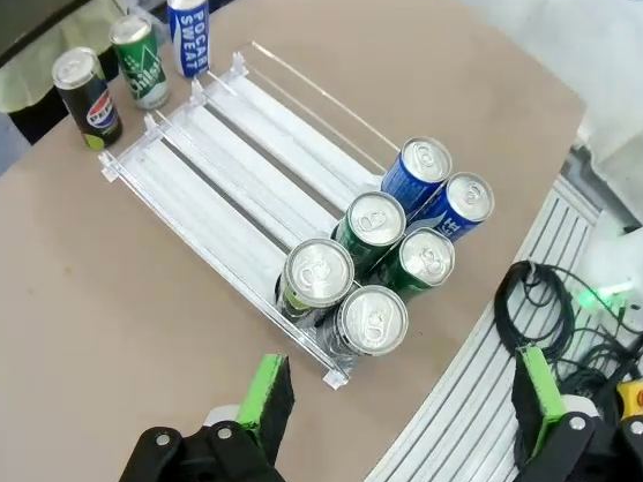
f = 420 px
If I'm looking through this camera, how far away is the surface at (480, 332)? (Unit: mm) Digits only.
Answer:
632
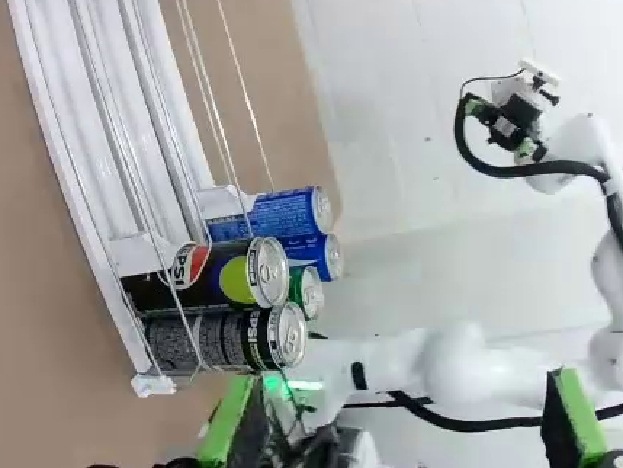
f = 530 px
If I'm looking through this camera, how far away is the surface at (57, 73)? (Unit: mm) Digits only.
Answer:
387
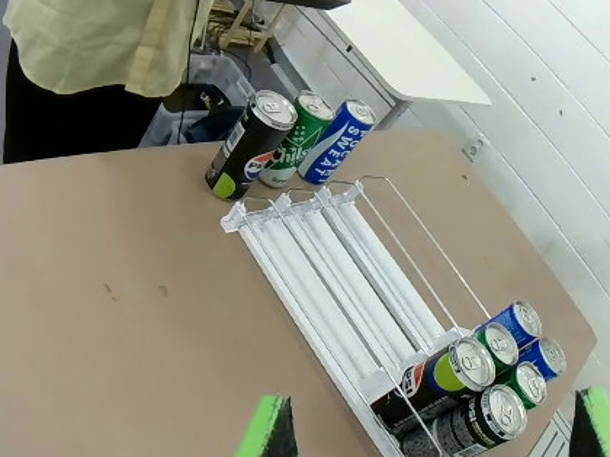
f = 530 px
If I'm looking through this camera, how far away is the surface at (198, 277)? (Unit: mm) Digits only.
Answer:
551
